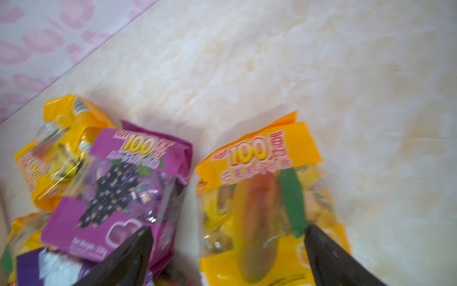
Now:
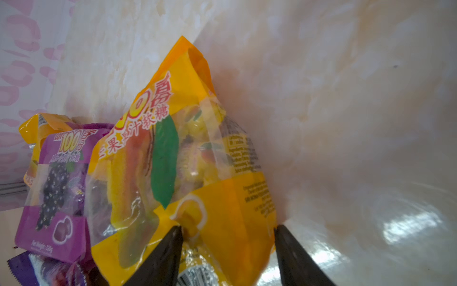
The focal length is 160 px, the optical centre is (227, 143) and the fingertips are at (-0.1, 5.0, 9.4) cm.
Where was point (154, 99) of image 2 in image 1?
[274, 150]
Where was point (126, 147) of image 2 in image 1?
[253, 180]
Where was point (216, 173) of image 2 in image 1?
[332, 218]
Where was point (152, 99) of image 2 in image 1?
[271, 148]
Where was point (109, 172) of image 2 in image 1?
[234, 195]
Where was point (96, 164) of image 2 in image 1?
[216, 184]
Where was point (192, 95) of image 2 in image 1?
[307, 157]
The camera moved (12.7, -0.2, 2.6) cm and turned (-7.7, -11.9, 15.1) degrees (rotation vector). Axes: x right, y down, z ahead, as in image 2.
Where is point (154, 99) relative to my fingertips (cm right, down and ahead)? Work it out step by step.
Same point in image 1: (274, 150)
Lens distortion: small
Corrected for the turn = (274, 150) rotated by (7.7, 11.9, -15.1) degrees = (311, 110)
Disparity in x = 311 - 154 = 157 px
Pixels from centre = 311 - 227 = 84 px
Depth = (focal length * move right - pixels from centre * move ahead) / disparity = (160 * 12.7 - 84 * 2.6) / 157 = (2032 - 218.4) / 157 = 1813.6 / 157 = 11.6 cm
Right of the camera ≈ -5.2 cm
Down from the camera ≈ -3.0 cm
From the fingertips = (right, down, depth) - fingertips = (-5.2, -3.0, 11.6) - (-0.1, 5.0, 9.4) = (-5.1, -8.0, 2.2) cm
Is that point where the fingertips would close? no
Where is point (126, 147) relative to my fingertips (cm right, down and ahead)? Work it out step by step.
Same point in image 1: (253, 180)
Lens distortion: small
Corrected for the turn = (253, 180) rotated by (7.7, 11.9, -15.1) degrees = (294, 147)
Disparity in x = 294 - 126 = 168 px
Pixels from centre = 294 - 227 = 67 px
Depth = (focal length * move right - pixels from centre * move ahead) / disparity = (160 * 12.7 - 67 * 2.6) / 168 = (2032 - 174.2) / 168 = 1857.8 / 168 = 11.1 cm
Right of the camera = (x - centre x) * depth / focal length = (126 - 227) * 11.1 / 160 = -7.0 cm
Down from the camera = (y - centre y) * depth / focal length = (147 - 143) * 11.1 / 160 = 0.3 cm
From the fingertips = (right, down, depth) - fingertips = (-7.0, 0.3, 11.1) - (-0.1, 5.0, 9.4) = (-6.9, -4.7, 1.7) cm
Is that point where the fingertips would close? no
